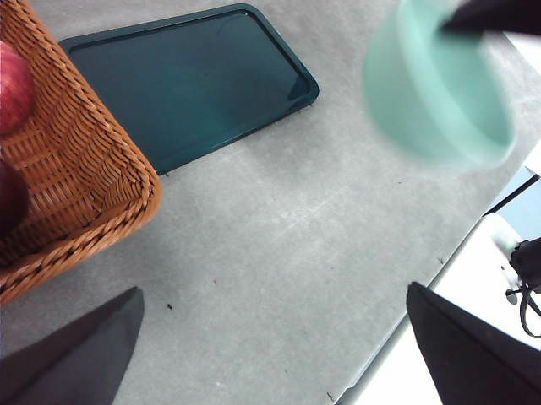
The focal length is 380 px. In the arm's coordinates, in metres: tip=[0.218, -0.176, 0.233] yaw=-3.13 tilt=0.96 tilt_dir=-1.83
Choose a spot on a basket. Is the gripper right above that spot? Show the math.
Basket: at (76, 193)
Spot straight below the gripper: (179, 381)
Offset right in the image: about -0.102 m
Offset up in the image: about 0.133 m
Image right, in the arm's axes = (cos(yaw), sin(yaw)) = (cos(-3.13), sin(-3.13)) = (-1.000, -0.012)
Image up, in the arm's axes = (-sin(yaw), cos(yaw)) = (0.012, -1.000)
Move = offset right * image right + offset up * image up = -0.102 * (-1.000, -0.012) + 0.133 * (0.012, -1.000) = (0.104, -0.132) m
Target = tip + move = (0.218, -0.176) + (0.104, -0.132) = (0.322, -0.308) m
Length of the move = sqrt(0.104^2 + (-0.132)^2) = 0.168 m
Lined up (within 0.02 m)? 0.168 >= 0.02, so no
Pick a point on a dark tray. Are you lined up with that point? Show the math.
Dark tray: at (194, 79)
Spot straight below the gripper: (179, 381)
Offset right in the image: about -0.025 m, after correcting for the viewing angle (in raw pixels, the point is right of the landing spot)
Offset up in the image: about 0.298 m
Image right, in the arm's axes = (cos(yaw), sin(yaw)) = (cos(-3.13), sin(-3.13)) = (-1.000, -0.012)
Image up, in the arm's axes = (-sin(yaw), cos(yaw)) = (0.012, -1.000)
Move = offset right * image right + offset up * image up = -0.025 * (-1.000, -0.012) + 0.298 * (0.012, -1.000) = (0.029, -0.298) m
Target = tip + move = (0.218, -0.176) + (0.029, -0.298) = (0.247, -0.474) m
Length of the move = sqrt(0.029^2 + (-0.298)^2) = 0.299 m
Lined up (within 0.02 m)? 0.299 >= 0.02, so no
